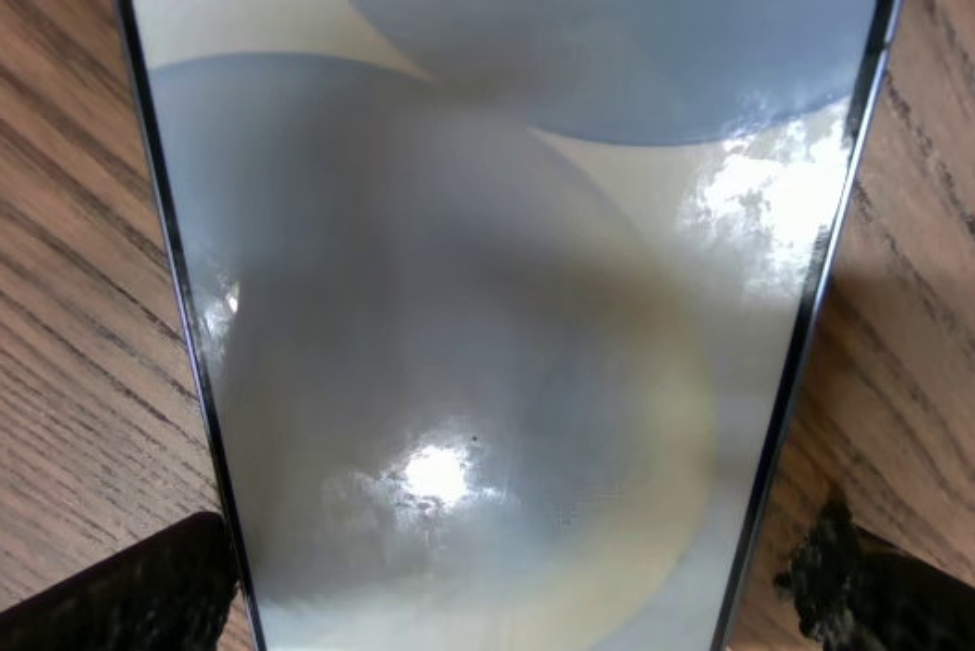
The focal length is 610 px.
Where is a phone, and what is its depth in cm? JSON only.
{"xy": [503, 193], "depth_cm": 6.4}
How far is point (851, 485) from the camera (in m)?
0.090
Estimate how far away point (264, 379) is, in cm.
7.6
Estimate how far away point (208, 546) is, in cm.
9.0
